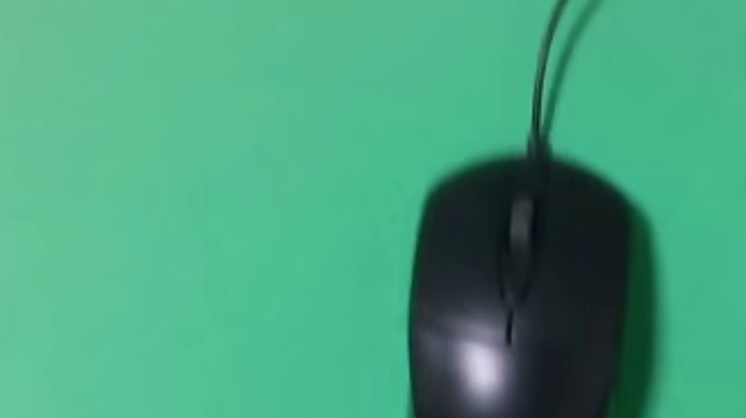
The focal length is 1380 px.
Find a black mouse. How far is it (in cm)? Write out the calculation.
Pixel: (524, 251)
Endpoints: (410, 345), (620, 367)
Size in pixels = √((620 - 410)² + (367 - 345)²) = 211 px
Actual size ≈ 5.5 cm
Distance from the camera = focal length × actual size / size in pixels = 1380 × 5.5 / 211 = 36.0 cm
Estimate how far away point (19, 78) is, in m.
0.41
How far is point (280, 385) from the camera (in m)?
0.39
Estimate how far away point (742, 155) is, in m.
0.40
